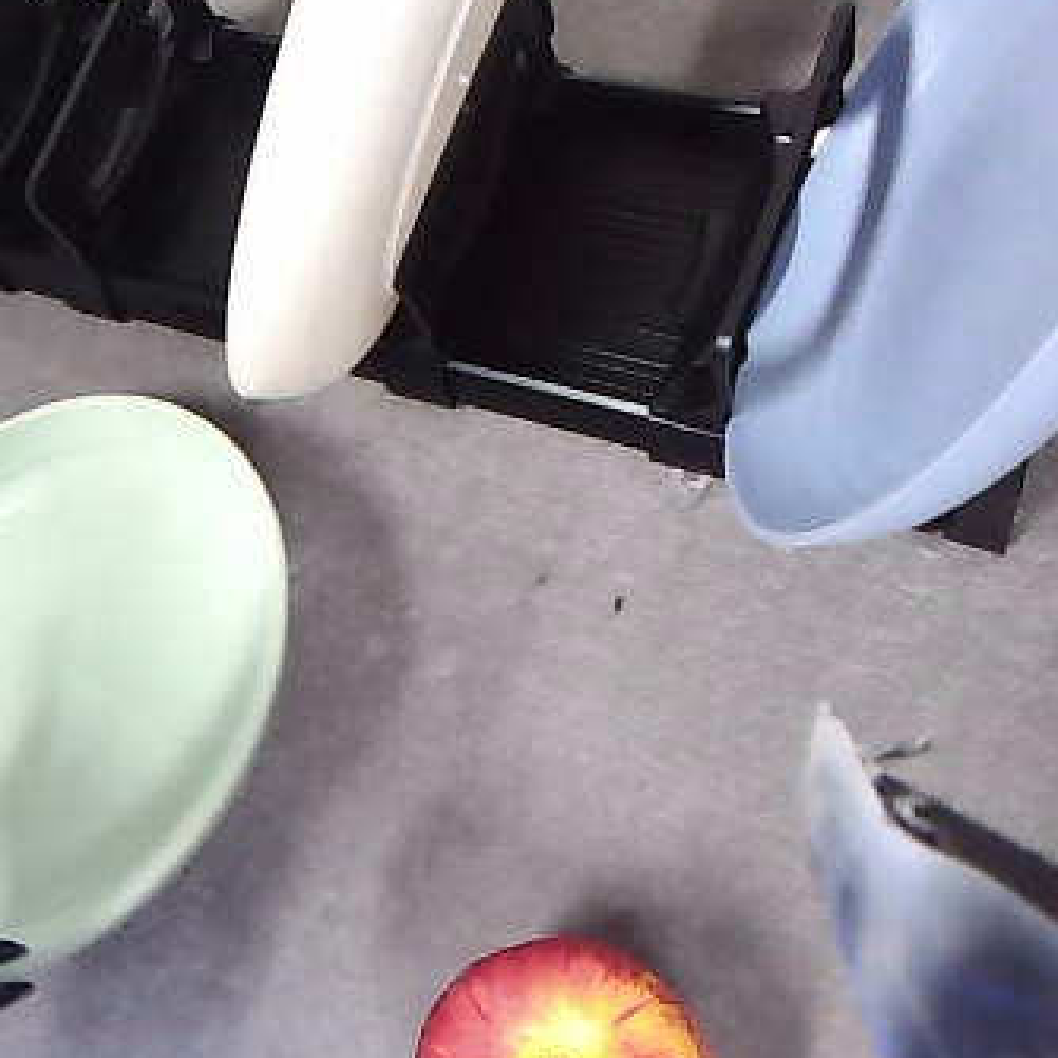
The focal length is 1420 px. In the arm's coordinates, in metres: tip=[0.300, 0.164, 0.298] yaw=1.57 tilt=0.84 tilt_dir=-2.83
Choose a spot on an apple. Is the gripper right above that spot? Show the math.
Apple: at (540, 1018)
Where the gripper would land: (660, 1024)
Error right in the picture ≈ 0.026 m (measured in the arm's xy plane; from this camera angle, the point appears left of the landing spot)
Error up in the picture ≈ -0.024 m
Picture right, in the arm's axes = (cos(yaw), sin(yaw)) = (cos(1.57), sin(1.57)) = (0.001, 1.000)
Picture up, in the arm's axes = (-sin(yaw), cos(yaw)) = (-1.000, 0.001)
Move = error right × picture right + error up × picture up = 0.026 × (0.001, 1.000) + (-0.024) × (-1.000, 0.001) = (0.024, 0.026) m
New position = tip + move = (0.300, 0.164) + (0.024, 0.026) = (0.324, 0.190) m
Length of the move = √(0.024² + 0.026²) = 0.035 m
Lined up (within 0.02 m)? 0.035 ≥ 0.02, so no
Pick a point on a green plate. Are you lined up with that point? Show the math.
Green plate: at (26, 688)
Where the gripper would land: (660, 1024)
Error right in the picture ≈ -0.200 m
Error up in the picture ≈ 0.108 m
Picture right, in the arm's axes = (cos(yaw), sin(yaw)) = (cos(1.57), sin(1.57)) = (0.001, 1.000)
Picture up, in the arm's axes = (-sin(yaw), cos(yaw)) = (-1.000, 0.001)
Move = error right × picture right + error up × picture up = -0.200 × (0.001, 1.000) + 0.108 × (-1.000, 0.001) = (-0.108, -0.200) m
New position = tip + move = (0.300, 0.164) + (-0.108, -0.200) = (0.192, -0.036) m
Length of the move = √((-0.108)² + (-0.200)²) = 0.227 m
Lined up (within 0.02 m)? 0.227 ≥ 0.02, so no
